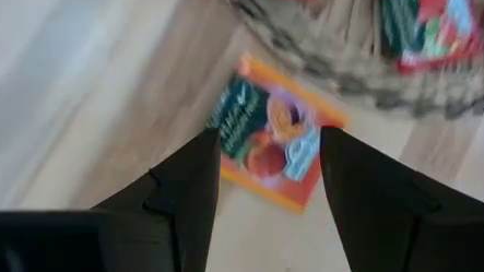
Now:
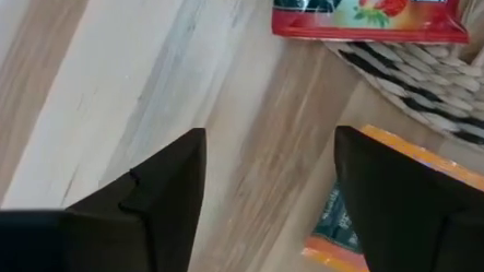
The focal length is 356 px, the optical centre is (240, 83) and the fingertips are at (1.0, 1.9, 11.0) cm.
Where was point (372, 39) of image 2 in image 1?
out of view
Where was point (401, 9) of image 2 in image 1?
out of view
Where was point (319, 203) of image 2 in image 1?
[206, 114]
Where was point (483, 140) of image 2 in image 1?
[321, 76]
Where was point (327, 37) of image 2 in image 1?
out of view
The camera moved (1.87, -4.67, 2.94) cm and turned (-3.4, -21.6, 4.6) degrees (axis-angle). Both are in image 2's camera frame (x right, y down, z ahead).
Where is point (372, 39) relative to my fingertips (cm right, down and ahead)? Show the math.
In image 1: out of view, so can't triangulate
Depth by eye ≈ 13.9 cm
Right of the camera = (x − centre x) × depth ÷ focal length = (372 − 240) × 13.9 ÷ 356 = 5.2 cm
Down from the camera = (y − centre y) × depth ÷ focal length = (39 − 83) × 13.9 ÷ 356 = -1.7 cm
Offset = (right, down, depth) − fingertips = (5.2, -1.7, 13.9) − (1.0, 1.9, 11.0) = (4.2, -3.6, 2.9) cm
Between the fingers? no
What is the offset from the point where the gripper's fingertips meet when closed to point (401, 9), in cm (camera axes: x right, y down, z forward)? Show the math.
In image 1: out of view, so can't triangulate
Depth by eye ≈ 13.7 cm
Right of the camera = (x − centre x) × depth ÷ focal length = (401 − 240) × 13.7 ÷ 356 = 6.2 cm
Down from the camera = (y − centre y) × depth ÷ focal length = (9 − 83) × 13.7 ÷ 356 = -2.8 cm
Offset = (right, down, depth) − fingertips = (6.2, -2.8, 13.7) − (1.0, 1.9, 11.0) = (5.2, -4.7, 2.7) cm
Between the fingers? no
